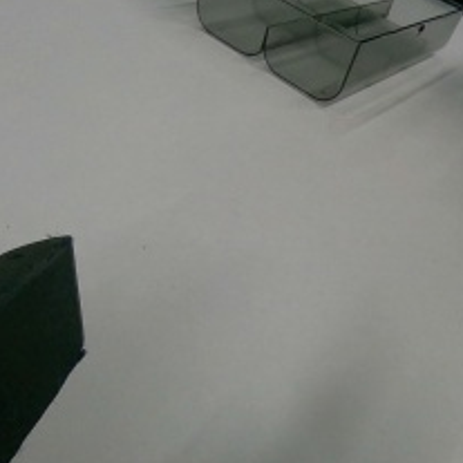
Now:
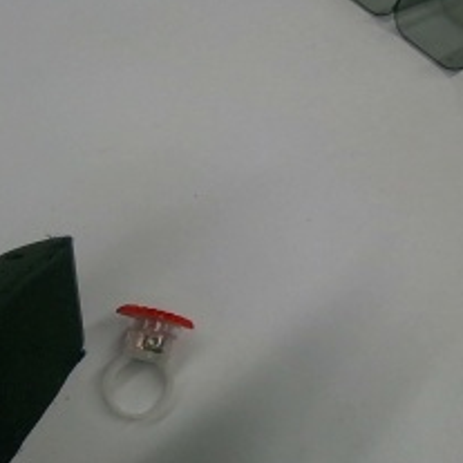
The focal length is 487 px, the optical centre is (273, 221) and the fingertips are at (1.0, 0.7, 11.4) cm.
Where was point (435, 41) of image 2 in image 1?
[309, 78]
